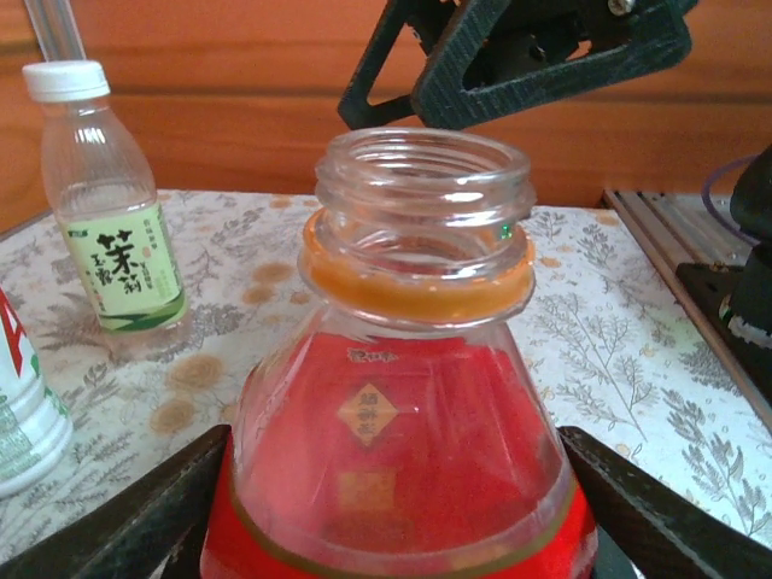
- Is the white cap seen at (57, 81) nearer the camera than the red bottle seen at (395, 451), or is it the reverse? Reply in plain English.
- The red bottle sits closer.
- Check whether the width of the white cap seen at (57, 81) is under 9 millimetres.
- No
